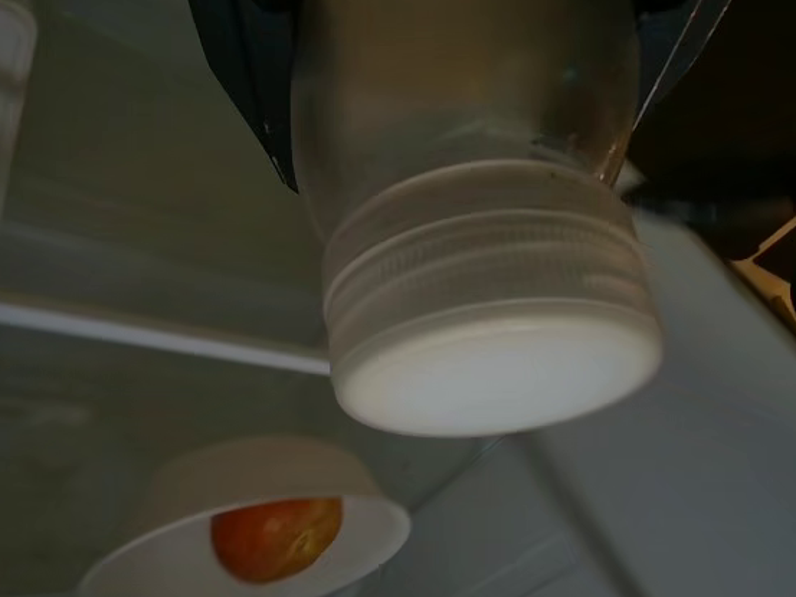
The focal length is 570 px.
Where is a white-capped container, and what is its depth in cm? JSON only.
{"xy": [454, 179], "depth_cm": 6.2}
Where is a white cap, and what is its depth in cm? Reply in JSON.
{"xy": [488, 311], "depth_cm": 5.7}
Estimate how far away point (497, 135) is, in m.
0.064
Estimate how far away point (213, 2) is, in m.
0.067
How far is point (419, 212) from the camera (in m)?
0.062
